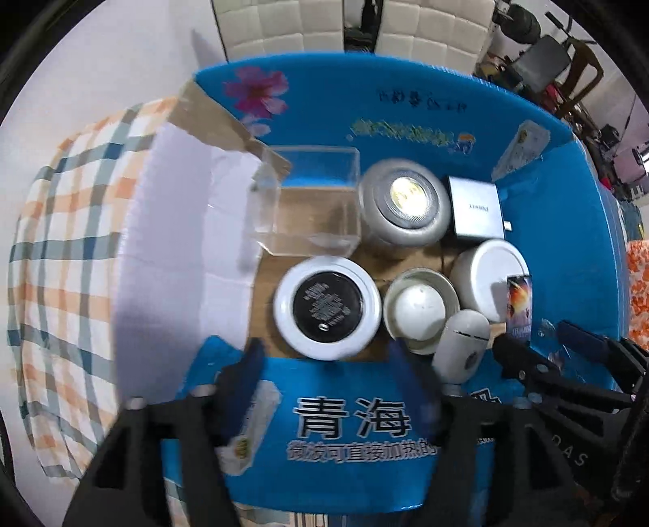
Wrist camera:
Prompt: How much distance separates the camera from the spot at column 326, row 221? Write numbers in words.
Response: two hundred thirteen millimetres

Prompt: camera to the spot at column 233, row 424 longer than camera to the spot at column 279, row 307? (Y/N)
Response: N

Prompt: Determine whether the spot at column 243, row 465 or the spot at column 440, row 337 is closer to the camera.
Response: the spot at column 243, row 465

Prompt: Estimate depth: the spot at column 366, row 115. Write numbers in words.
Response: one hundred fifty-nine millimetres

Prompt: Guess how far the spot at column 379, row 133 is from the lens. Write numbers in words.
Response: one hundred seventy-three millimetres

